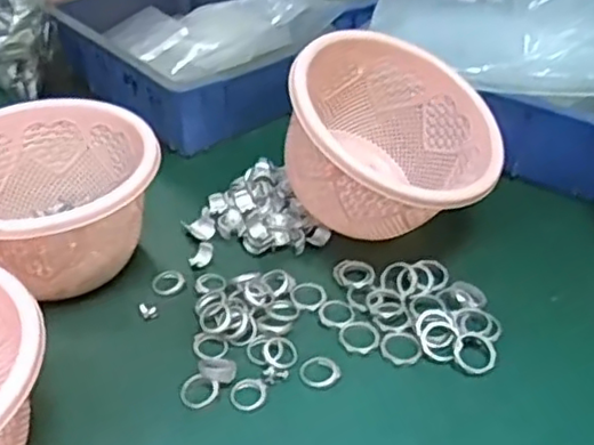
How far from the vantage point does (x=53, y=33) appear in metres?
0.706

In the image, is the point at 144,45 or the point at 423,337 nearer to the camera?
the point at 423,337

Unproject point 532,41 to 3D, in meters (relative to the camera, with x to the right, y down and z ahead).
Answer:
(0.176, -0.135, 0.560)

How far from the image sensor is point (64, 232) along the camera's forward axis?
42.4 cm

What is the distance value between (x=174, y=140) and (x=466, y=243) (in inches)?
9.95

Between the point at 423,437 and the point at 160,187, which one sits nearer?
the point at 423,437

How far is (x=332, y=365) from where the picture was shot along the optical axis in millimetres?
431

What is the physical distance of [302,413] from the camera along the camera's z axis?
40.6cm

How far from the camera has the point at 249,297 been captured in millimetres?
463

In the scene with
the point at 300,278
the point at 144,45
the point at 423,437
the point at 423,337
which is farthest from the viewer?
the point at 144,45

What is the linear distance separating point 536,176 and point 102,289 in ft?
1.119

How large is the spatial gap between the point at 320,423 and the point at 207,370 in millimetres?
71

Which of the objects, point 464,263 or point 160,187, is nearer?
point 464,263

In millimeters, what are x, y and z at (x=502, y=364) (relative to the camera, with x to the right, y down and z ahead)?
(119, 83, 436)

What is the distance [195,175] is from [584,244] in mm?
298

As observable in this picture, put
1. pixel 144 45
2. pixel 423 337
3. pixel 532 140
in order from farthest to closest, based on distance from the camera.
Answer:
pixel 144 45 → pixel 532 140 → pixel 423 337

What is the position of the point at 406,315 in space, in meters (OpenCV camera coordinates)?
(0.068, 0.058, 0.459)

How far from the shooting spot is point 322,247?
1.705ft

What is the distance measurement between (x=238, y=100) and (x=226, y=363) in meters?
0.263

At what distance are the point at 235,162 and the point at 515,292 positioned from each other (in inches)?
9.62

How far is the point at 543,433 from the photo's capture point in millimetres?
408

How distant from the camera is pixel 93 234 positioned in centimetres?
43.9

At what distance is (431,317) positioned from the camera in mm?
451
